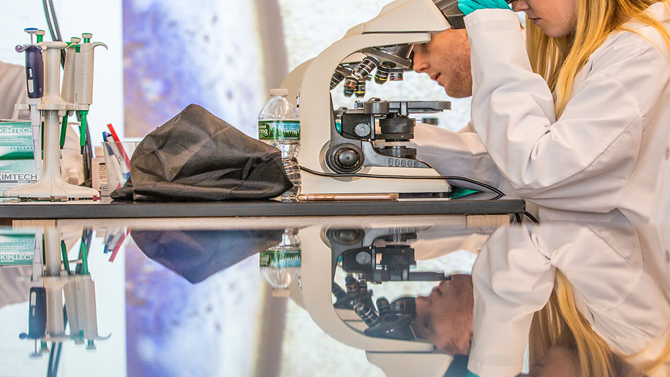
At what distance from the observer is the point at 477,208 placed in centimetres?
159

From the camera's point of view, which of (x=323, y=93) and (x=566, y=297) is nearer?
(x=566, y=297)

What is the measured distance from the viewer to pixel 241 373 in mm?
418

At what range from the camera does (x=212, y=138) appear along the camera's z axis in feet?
5.65

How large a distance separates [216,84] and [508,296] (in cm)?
321

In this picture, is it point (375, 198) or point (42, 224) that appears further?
point (375, 198)

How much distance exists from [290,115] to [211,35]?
51.1 inches

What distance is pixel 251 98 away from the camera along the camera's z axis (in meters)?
3.70

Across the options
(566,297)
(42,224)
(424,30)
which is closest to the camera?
(566,297)

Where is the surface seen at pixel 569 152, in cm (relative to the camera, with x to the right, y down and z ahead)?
(50, -8, 163)

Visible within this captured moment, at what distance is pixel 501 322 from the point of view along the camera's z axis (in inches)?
20.3

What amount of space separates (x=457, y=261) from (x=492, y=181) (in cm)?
134

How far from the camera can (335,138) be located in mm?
1840

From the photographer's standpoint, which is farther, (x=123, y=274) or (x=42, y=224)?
(x=42, y=224)

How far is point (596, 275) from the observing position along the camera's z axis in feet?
2.39

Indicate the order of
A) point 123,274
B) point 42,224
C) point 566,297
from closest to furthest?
point 566,297, point 123,274, point 42,224

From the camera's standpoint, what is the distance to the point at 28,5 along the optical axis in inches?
149

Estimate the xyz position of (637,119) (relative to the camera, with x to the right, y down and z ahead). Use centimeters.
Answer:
(64, -15, 163)

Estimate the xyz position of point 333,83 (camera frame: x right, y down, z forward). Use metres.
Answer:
(0.00, -0.26, 1.91)

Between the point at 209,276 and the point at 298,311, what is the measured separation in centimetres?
22

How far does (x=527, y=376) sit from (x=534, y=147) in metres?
1.34

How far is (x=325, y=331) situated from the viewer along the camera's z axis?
531 millimetres

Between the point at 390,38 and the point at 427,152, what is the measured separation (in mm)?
397
